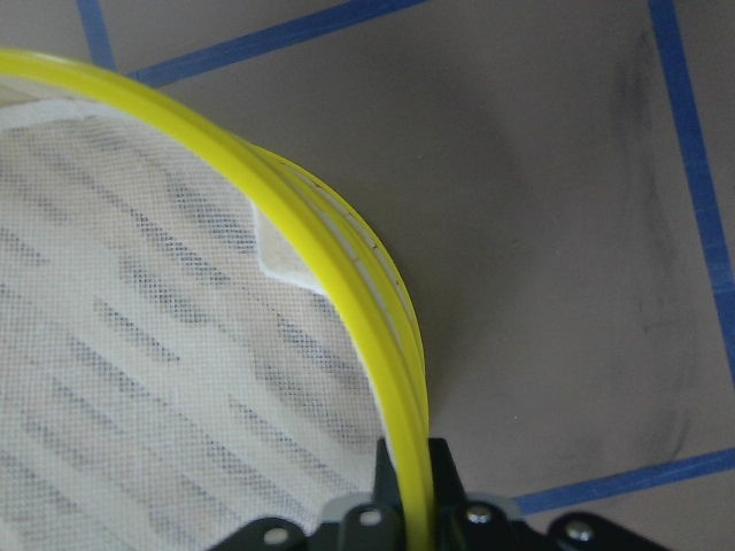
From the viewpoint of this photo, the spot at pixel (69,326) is 155 millimeters away.
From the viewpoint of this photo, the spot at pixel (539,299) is 238 millimeters away.
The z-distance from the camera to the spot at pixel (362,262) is 120 millimeters.
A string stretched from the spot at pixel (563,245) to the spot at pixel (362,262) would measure 143 millimeters.
